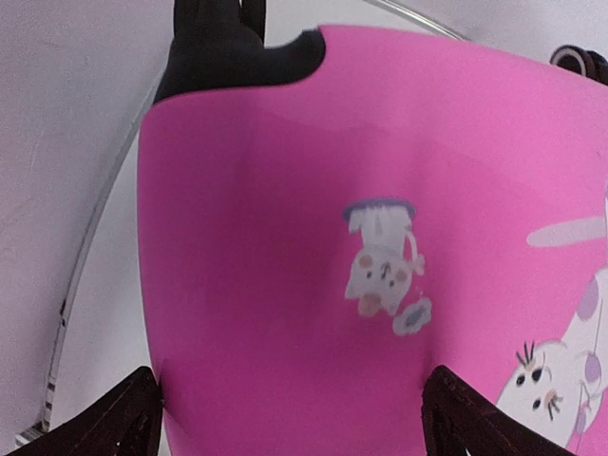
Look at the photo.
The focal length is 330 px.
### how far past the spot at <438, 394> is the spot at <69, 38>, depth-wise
3.7 inches

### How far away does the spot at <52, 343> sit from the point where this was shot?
10.8 inches

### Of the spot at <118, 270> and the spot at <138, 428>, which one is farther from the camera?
the spot at <118, 270>

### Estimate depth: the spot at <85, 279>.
11.3 inches

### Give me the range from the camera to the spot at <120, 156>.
12.1 inches

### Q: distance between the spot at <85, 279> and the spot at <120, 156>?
5.3 inches

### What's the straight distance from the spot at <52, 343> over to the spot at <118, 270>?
5.0 inches

